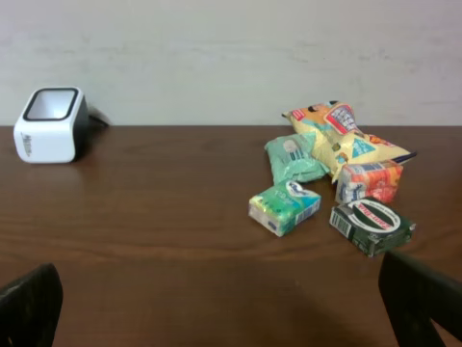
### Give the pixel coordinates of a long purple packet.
No long purple packet in view.

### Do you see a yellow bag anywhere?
Yep.

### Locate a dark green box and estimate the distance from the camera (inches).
[372, 226], 12.9 inches

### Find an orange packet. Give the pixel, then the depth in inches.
[368, 181], 14.5 inches

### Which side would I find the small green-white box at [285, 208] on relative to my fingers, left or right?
right

